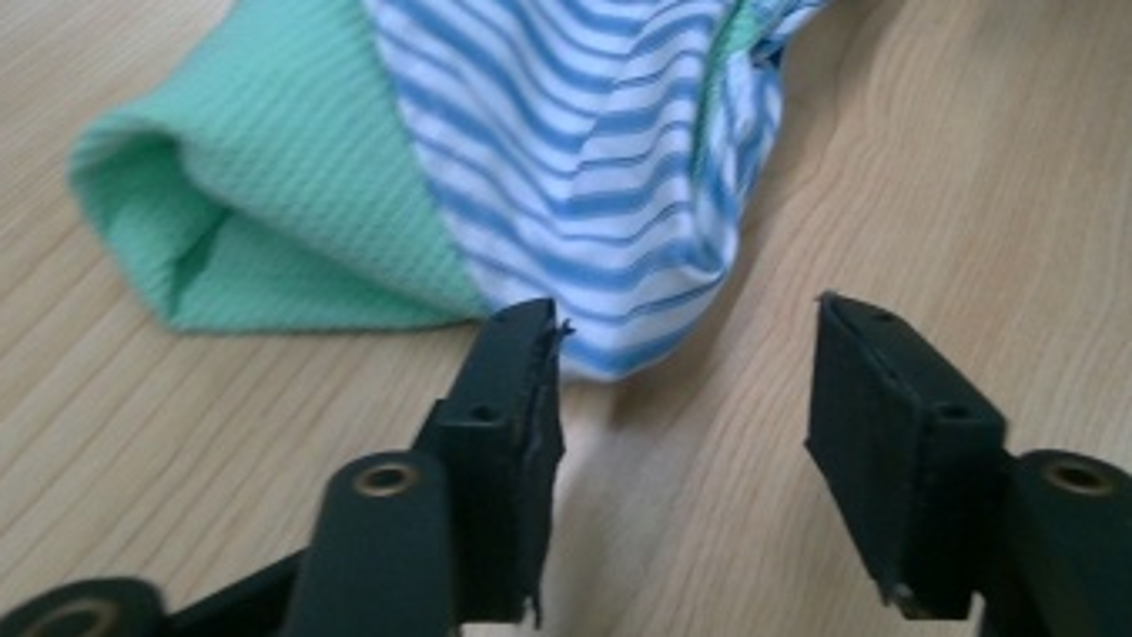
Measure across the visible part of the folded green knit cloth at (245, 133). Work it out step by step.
Physical size ≈ 5.8 cm
Endpoints: (72, 152), (399, 118)
Size in pixels = √((399 - 72)² + (152 - 118)²) = 329 px
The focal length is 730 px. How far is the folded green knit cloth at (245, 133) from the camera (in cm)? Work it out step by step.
Depth = focal length × physical size / size in pixels = 730 × 5.8 / 329 = 12.9 cm
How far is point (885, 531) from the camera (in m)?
0.077
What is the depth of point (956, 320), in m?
0.148
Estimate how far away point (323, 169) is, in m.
0.130
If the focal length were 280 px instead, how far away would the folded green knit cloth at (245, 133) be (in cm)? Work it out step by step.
Depth = focal length × physical size / size in pixels = 280 × 5.8 / 329 = 4.9 cm
